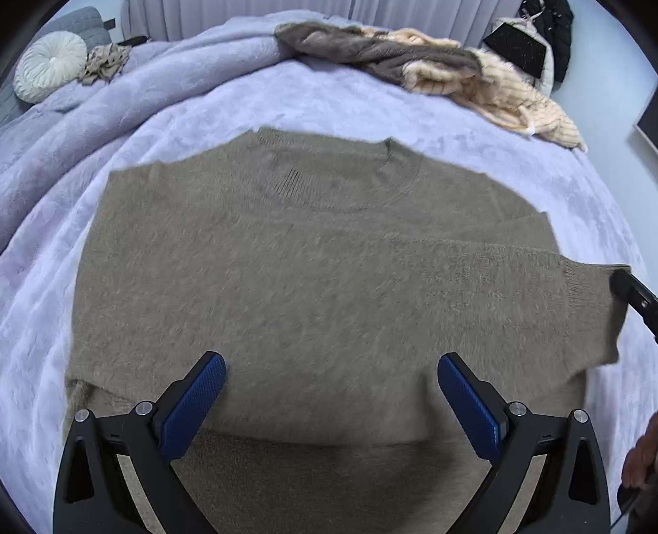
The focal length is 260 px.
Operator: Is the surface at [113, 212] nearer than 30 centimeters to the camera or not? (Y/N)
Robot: Y.
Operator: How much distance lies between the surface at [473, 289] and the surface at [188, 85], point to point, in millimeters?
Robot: approx 437 millimeters
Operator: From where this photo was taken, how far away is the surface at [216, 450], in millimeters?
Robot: Maybe 102 millimeters.
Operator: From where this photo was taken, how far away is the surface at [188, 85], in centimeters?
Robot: Somewhere near 26.8 centimeters.
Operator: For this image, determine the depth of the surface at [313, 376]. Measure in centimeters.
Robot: The surface at [313, 376] sits about 13.2 centimeters away.
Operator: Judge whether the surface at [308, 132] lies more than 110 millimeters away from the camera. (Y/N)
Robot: Y.
